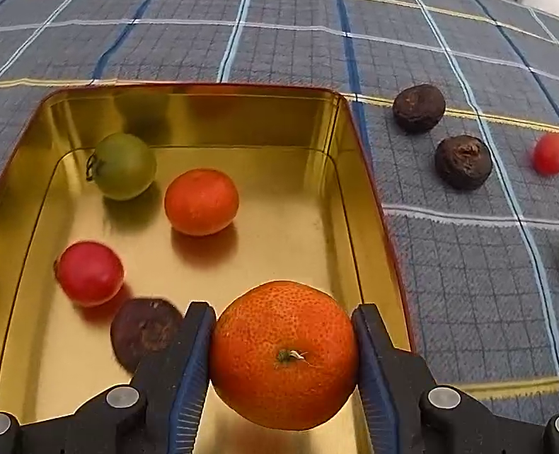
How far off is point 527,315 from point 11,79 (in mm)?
414

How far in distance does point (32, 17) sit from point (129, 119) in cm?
27.5

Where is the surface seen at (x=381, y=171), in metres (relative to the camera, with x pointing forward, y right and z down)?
(0.267, 0.064, -0.035)

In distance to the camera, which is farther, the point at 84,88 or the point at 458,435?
the point at 84,88

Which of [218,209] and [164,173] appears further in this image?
[164,173]

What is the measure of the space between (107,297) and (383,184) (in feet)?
0.561

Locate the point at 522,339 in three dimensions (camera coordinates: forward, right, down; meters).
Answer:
(0.202, 0.130, 0.062)

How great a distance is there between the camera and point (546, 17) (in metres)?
0.520

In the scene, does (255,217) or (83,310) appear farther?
(255,217)

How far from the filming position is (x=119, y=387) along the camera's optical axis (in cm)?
8.4

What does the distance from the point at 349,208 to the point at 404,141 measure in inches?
3.69

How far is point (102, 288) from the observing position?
182 millimetres

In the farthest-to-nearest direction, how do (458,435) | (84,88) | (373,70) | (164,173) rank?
(373,70), (164,173), (84,88), (458,435)

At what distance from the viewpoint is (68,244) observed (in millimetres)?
215

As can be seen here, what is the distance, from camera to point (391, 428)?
7.6 cm

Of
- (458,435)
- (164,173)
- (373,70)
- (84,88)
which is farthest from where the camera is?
(373,70)

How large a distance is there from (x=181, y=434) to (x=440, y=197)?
0.226 m

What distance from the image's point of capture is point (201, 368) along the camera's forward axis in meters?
0.102

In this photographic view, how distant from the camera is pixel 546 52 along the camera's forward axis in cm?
43.2

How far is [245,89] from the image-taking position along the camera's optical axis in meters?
0.231

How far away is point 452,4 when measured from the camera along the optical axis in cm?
47.6

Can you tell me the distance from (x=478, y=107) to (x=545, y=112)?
3.17 inches

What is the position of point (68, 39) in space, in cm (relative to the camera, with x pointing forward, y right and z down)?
(34.3, -19.6, -17.1)
